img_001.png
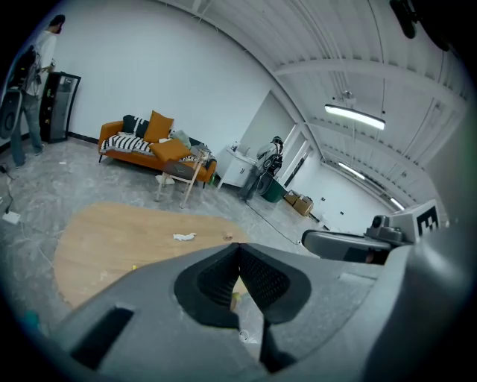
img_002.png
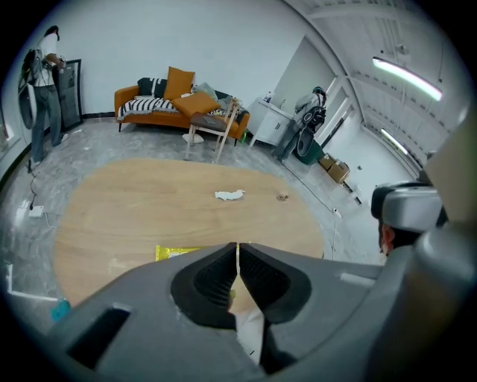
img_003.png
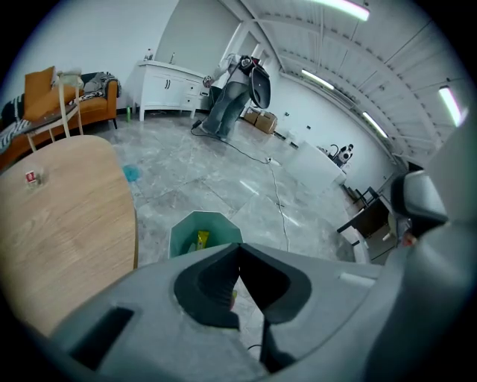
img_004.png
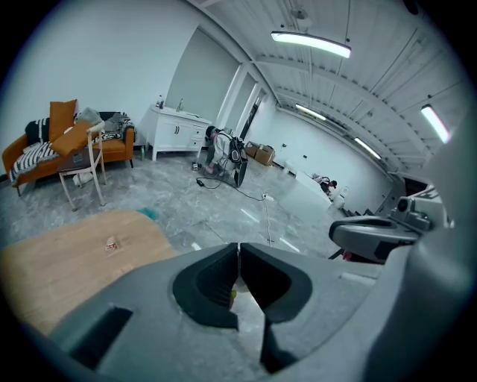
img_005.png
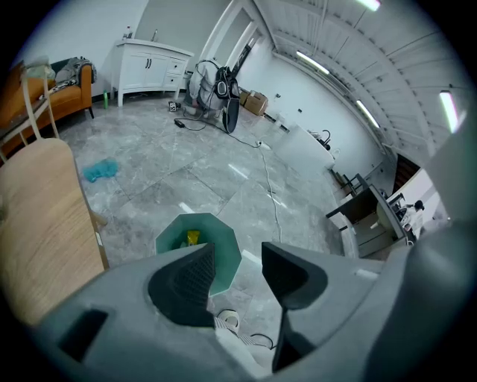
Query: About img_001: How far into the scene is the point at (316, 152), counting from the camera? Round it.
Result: 4.4 m
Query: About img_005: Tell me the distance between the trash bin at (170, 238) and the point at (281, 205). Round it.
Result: 0.9 m
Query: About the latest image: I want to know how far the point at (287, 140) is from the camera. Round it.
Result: 1.6 m
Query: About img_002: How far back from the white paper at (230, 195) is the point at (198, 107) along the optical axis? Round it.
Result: 0.7 m
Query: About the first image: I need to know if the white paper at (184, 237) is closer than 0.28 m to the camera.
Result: No
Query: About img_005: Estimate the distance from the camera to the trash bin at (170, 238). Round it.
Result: 0.3 m
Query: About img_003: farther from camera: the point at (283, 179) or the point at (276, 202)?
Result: The point at (283, 179)
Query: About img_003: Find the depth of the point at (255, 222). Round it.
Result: 0.8 m
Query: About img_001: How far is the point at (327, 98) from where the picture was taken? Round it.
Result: 1.7 m
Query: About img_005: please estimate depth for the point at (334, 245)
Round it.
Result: 1.0 m
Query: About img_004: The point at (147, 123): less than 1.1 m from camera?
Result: No
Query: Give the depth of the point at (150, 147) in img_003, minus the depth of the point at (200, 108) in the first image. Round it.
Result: -0.9 m
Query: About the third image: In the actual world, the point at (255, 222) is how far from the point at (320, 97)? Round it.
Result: 5.7 m
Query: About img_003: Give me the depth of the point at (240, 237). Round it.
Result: 0.4 m
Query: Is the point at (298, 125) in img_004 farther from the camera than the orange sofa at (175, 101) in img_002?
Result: Yes
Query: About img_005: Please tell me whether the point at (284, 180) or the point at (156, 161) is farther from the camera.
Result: The point at (284, 180)
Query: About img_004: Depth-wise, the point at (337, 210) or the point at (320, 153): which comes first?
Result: The point at (337, 210)
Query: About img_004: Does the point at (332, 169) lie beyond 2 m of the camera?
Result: Yes
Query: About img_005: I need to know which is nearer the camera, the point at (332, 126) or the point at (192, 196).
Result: The point at (192, 196)
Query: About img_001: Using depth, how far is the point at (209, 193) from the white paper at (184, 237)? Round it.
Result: 1.5 m
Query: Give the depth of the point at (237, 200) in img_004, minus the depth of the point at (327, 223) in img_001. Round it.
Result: -2.6 m
